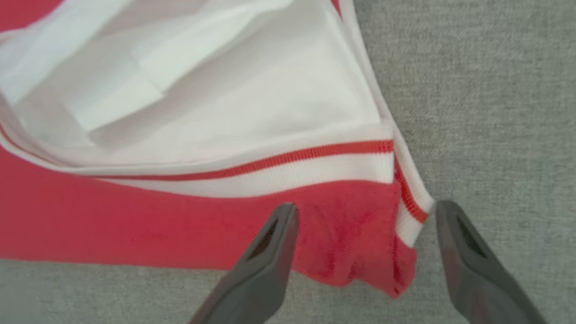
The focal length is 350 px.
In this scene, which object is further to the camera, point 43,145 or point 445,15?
point 43,145

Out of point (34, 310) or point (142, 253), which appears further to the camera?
point (34, 310)

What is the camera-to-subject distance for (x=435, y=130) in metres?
0.11

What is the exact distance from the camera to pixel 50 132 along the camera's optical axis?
0.12 metres

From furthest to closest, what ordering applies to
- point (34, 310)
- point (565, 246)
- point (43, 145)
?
point (34, 310), point (43, 145), point (565, 246)

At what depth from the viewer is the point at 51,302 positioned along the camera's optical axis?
0.570ft

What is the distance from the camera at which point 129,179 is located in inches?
5.07

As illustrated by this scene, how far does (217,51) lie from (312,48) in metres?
0.03

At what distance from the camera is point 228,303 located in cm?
6.9

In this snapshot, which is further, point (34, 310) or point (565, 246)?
point (34, 310)

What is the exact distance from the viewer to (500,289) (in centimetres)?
6.3

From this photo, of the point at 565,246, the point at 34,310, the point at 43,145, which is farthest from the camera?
the point at 34,310

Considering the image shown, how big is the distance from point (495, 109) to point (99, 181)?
0.451 feet

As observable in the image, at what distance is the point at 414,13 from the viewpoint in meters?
0.11

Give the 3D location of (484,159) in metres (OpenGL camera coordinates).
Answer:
(0.063, 0.001, -0.103)

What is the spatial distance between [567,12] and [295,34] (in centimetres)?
8.3

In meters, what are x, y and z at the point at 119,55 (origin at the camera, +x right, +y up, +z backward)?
(-0.048, 0.031, -0.112)

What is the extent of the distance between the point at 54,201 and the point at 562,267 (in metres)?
0.18

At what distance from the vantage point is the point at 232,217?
0.12m

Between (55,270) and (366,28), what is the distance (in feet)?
0.55

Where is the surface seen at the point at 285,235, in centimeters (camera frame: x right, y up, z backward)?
(0.0, -1.8, -8.6)

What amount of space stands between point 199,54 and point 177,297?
0.10m

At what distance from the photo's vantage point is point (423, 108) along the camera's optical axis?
0.11 metres
